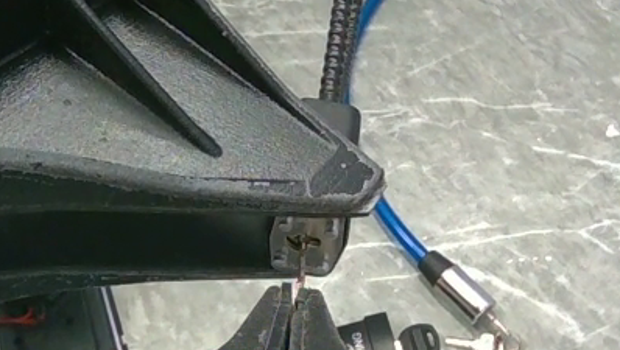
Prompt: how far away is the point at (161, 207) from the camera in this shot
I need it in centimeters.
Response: 13.5 centimeters

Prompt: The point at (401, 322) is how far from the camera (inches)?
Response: 19.5 inches

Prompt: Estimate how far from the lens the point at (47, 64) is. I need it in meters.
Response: 0.140 meters

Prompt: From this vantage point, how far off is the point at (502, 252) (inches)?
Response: 20.5 inches

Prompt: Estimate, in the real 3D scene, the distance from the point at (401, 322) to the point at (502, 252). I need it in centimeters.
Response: 9.8 centimeters

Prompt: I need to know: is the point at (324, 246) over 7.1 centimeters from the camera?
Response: Yes

